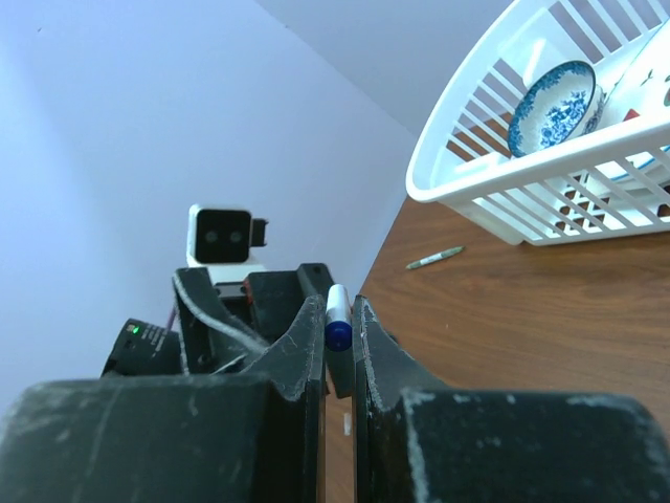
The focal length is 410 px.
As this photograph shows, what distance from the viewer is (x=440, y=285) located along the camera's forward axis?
61.9cm

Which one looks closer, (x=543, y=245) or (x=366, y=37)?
(x=543, y=245)

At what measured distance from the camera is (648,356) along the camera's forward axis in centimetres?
33.2

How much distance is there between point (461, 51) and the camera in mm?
664

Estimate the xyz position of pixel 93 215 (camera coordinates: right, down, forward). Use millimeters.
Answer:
(-406, -69, 663)

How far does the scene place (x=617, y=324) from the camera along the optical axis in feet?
1.20

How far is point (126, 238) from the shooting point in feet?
2.24

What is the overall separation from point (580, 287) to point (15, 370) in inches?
30.49

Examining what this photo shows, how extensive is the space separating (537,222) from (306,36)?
608 millimetres

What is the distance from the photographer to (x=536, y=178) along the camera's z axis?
347 millimetres

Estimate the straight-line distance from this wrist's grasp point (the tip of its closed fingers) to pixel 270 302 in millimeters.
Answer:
147

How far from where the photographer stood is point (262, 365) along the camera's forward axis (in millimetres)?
86

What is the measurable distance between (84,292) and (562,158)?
68.9 cm

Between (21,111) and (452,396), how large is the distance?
31.80 inches

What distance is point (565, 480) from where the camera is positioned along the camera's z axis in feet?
0.10

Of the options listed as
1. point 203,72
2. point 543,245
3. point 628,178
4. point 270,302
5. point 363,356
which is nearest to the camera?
point 363,356

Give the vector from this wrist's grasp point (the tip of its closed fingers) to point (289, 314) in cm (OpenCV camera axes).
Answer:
(-3.6, 2.2, 14.0)

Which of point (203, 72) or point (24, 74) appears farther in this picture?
point (203, 72)

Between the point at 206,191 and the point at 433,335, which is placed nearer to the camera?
the point at 433,335

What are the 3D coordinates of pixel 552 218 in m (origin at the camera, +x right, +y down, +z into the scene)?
(0.230, -0.043, 0.450)

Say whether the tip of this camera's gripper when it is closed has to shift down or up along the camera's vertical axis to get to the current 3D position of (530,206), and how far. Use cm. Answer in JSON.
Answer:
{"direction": "up", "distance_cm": 7.1}

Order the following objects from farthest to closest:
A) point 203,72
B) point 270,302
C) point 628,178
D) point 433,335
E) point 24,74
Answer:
1. point 203,72
2. point 24,74
3. point 433,335
4. point 628,178
5. point 270,302

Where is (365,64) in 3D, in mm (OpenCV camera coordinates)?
(44, -377, 800)

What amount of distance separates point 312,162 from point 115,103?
0.36 meters

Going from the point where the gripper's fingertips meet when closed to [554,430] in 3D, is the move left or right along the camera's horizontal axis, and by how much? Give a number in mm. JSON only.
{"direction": "right", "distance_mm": 18}

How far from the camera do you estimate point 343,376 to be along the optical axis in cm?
25.1

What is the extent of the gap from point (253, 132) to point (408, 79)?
31.2 cm
